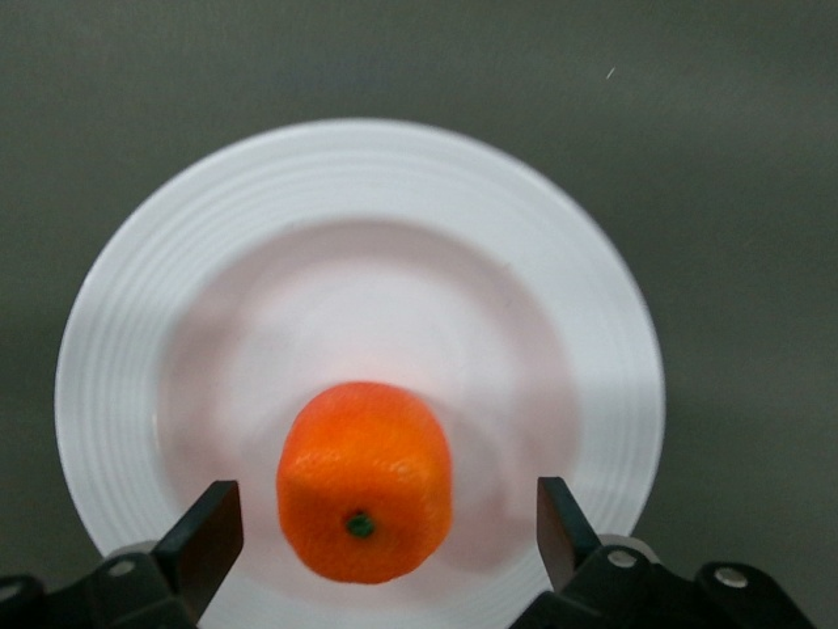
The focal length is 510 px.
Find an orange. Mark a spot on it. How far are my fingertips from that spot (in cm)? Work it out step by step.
Where the fingertips would meet: at (391, 512), depth ≈ 16.4 cm
Orange: at (365, 481), depth ≈ 15.6 cm
Forward = object depth - fingertip depth = 15.6 - 16.4 = -0.8 cm
Right of the fingertips ≈ -0.7 cm
Down from the fingertips ≈ -1.3 cm
Straight-line distance = sqrt(forward^2 + right^2 + down^2) = sqrt((-0.8)^2 + (-0.7)^2 + (-1.3)^2) = 1.7 cm
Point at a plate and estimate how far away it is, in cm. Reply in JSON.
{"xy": [360, 184], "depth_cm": 17.2}
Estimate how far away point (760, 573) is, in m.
0.097
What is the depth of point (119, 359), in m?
0.181
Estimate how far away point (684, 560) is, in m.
0.239
